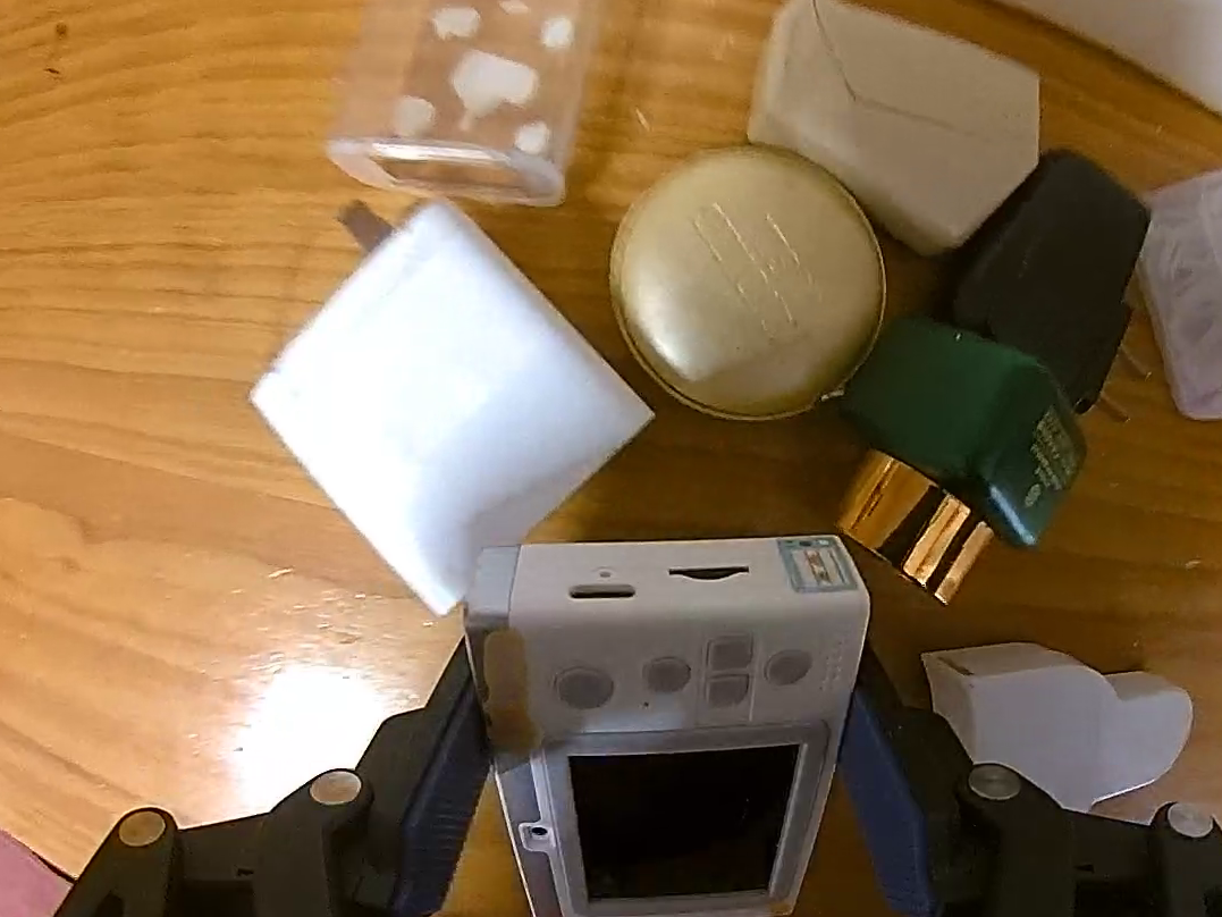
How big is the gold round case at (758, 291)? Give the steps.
Real size ≈ 5.1 cm
Opposite edges: (655, 182), (843, 382)
Size in the image = √((843 - 655)² + (382 - 182)²) = 274 px
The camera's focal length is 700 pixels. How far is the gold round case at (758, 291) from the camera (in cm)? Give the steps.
Depth = focal length × real size / size in the image = 700 × 5.1 / 274 = 13.0 cm
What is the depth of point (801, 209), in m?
0.12
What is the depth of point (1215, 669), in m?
0.15
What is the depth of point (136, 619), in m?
0.14
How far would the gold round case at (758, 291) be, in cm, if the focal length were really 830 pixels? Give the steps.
Depth = focal length × real size / size in the image = 830 × 5.1 / 274 = 15.4 cm
